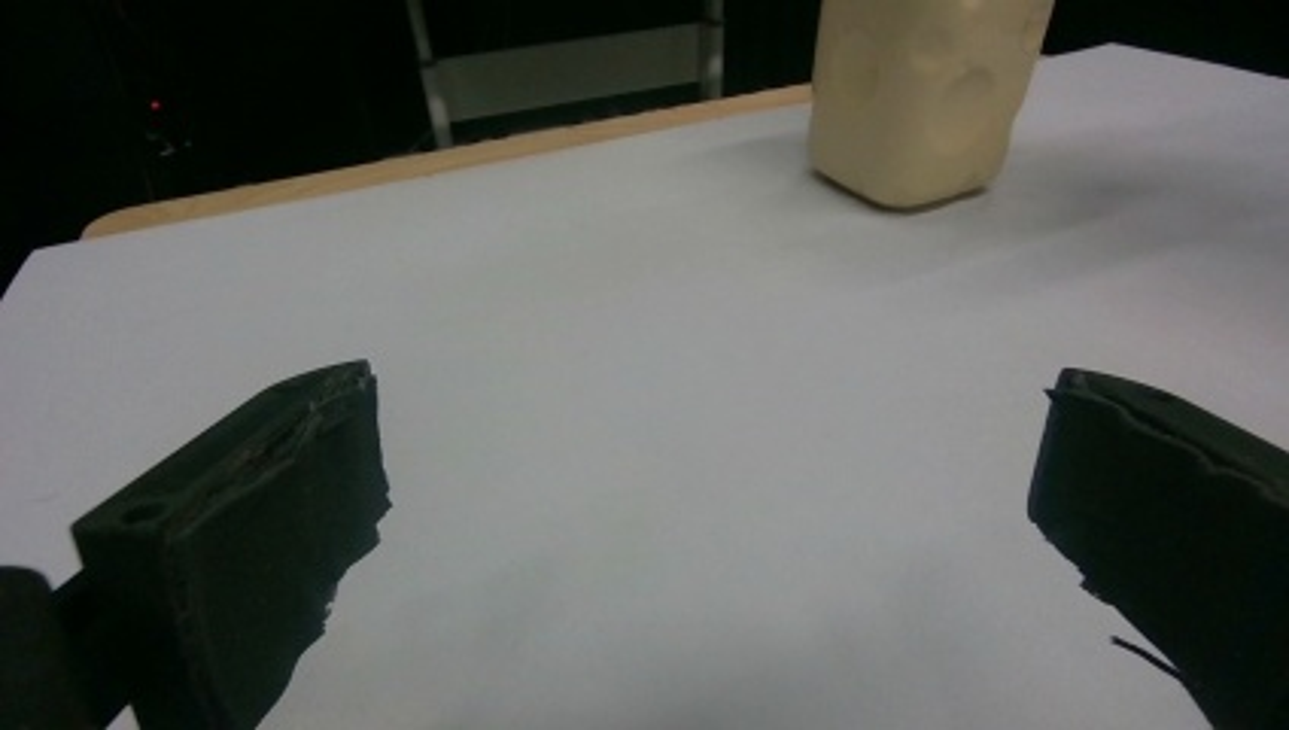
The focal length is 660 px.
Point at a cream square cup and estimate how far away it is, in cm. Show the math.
Position in the image: (925, 95)
Edges: (813, 104), (1019, 104)
Apparent size = 1019 - 813 = 206 px
Real size ≈ 9.6 cm
Distance from the camera = focal length * real size / apparent size = 660 * 9.6 / 206 = 30.8 cm
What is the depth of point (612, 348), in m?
0.250
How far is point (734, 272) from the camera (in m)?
0.292
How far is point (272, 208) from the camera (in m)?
0.364
